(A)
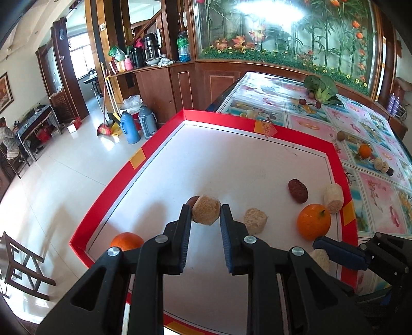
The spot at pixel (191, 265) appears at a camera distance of 4.6 inches.
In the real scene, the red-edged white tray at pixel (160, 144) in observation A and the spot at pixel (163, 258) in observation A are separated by 7.2 inches, point to point.
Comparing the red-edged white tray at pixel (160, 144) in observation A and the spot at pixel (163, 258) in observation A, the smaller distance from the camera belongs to the spot at pixel (163, 258) in observation A.
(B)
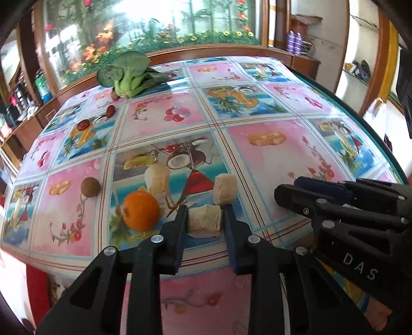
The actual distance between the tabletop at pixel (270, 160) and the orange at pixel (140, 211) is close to 5.4 inches.
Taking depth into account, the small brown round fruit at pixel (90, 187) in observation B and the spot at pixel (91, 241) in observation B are 2.2 inches apart.
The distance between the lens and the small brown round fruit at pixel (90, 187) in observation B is 5.2 inches.
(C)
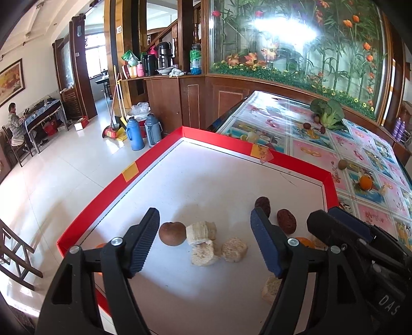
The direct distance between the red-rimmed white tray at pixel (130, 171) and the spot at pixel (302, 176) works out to 9.7 inches.
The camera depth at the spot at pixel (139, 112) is 64.1 inches.
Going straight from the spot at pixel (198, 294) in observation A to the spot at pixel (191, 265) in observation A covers 1.1 inches.
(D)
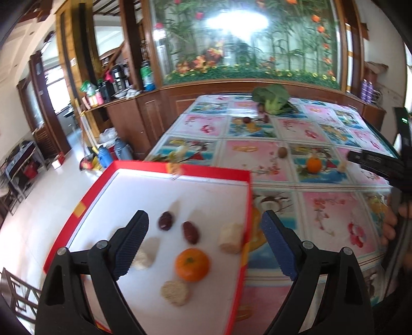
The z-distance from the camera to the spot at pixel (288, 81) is 41.7 inches.
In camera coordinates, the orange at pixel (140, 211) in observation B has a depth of 4.5 inches.
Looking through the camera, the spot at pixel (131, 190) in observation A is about 7.0 inches away.
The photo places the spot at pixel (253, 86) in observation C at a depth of 45.5 inches.
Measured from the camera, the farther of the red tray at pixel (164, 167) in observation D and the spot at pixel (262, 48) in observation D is the spot at pixel (262, 48) in observation D.
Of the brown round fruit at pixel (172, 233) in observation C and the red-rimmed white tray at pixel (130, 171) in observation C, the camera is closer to the brown round fruit.
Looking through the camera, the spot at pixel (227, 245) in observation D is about 5.9 inches away.
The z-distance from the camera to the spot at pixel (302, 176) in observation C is 8.3 inches.
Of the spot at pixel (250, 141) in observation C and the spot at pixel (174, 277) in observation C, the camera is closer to the spot at pixel (174, 277) in observation C.
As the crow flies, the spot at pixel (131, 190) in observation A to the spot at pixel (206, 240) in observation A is 4.3 inches.
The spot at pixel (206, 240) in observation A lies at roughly 5.2 inches from the camera.
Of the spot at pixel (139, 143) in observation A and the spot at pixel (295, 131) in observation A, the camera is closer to the spot at pixel (295, 131) in observation A.
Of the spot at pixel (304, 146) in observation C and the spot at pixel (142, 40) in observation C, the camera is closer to the spot at pixel (304, 146) in observation C.
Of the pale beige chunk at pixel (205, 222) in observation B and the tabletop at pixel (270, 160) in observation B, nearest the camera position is the pale beige chunk.
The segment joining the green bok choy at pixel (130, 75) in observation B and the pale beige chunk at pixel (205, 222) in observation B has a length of 12.4 inches.
